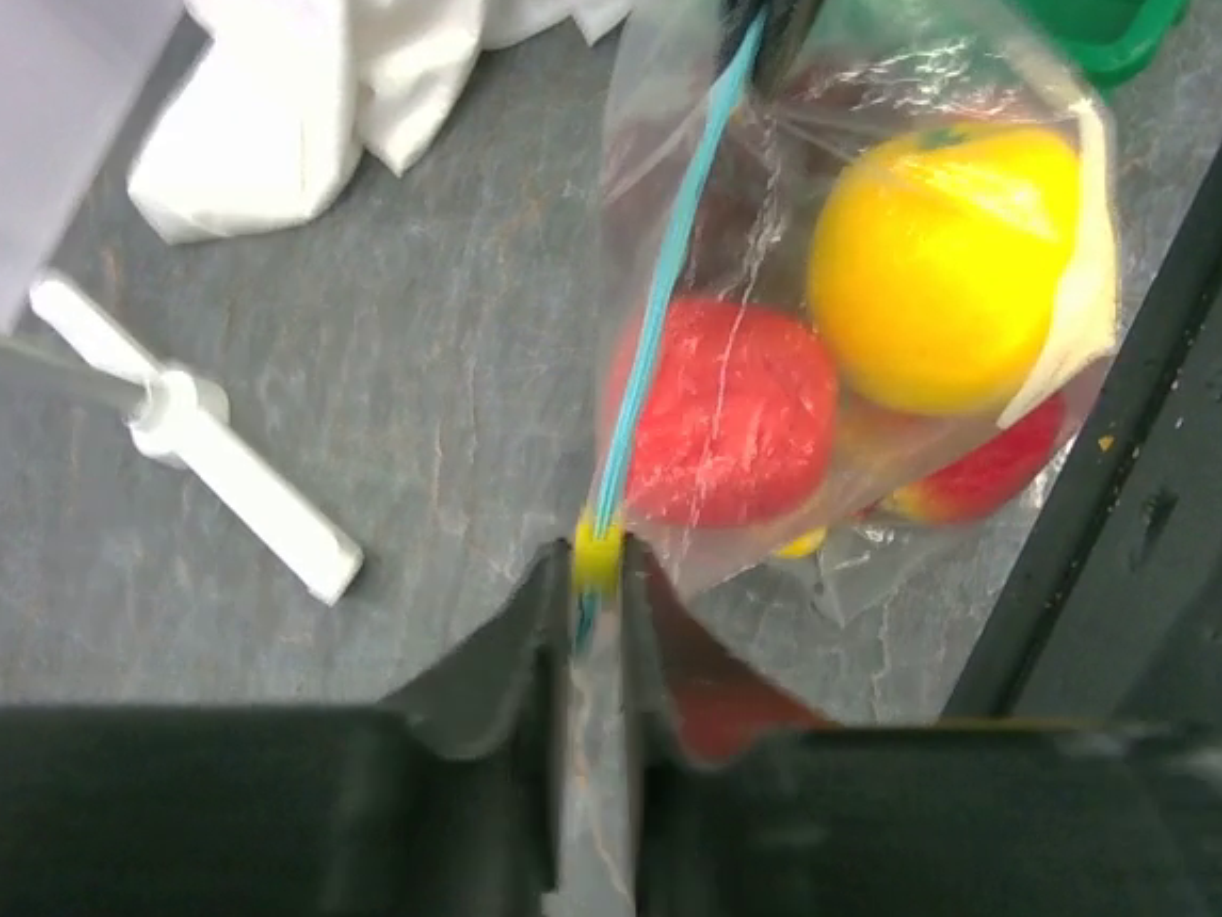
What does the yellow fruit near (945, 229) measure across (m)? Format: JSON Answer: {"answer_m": 0.059}
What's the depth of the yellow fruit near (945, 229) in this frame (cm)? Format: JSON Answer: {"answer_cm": 19.9}
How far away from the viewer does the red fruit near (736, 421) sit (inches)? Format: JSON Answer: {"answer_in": 8.8}
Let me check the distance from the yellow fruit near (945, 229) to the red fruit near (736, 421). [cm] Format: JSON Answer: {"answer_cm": 6.9}
